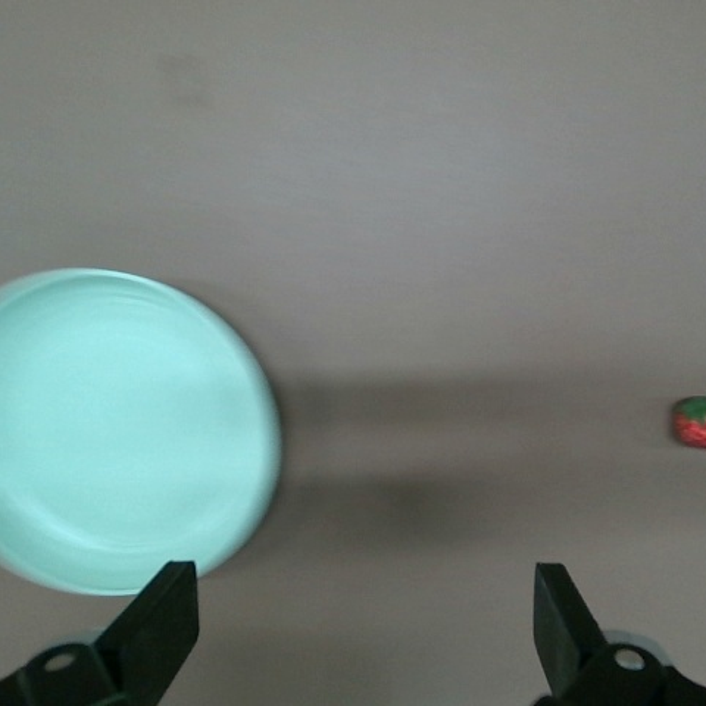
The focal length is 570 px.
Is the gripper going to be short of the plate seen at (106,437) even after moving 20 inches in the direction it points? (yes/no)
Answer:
No.
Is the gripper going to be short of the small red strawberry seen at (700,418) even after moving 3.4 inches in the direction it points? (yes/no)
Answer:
Yes.
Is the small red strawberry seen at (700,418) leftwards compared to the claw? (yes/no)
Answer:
No.
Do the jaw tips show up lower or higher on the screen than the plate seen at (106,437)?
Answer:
Lower.
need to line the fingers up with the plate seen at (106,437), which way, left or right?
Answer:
Left.
